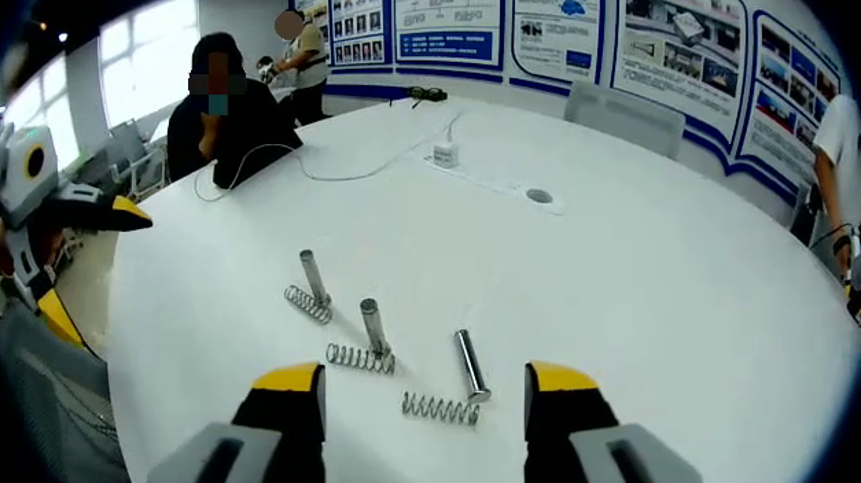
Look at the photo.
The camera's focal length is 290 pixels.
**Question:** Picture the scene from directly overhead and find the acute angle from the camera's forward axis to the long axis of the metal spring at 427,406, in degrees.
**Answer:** 78 degrees.

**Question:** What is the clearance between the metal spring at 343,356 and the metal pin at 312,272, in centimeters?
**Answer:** 4.4 centimetres.

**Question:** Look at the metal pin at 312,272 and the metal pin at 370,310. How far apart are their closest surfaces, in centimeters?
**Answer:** 6.6 centimetres.

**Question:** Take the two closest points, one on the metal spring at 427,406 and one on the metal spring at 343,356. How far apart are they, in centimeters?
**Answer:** 2.1 centimetres.

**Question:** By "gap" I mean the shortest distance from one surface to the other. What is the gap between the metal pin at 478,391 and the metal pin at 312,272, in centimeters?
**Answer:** 11.7 centimetres.

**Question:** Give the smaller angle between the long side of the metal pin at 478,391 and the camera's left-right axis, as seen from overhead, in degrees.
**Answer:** 83 degrees.

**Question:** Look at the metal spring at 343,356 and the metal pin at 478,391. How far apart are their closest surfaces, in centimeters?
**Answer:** 4.8 centimetres.

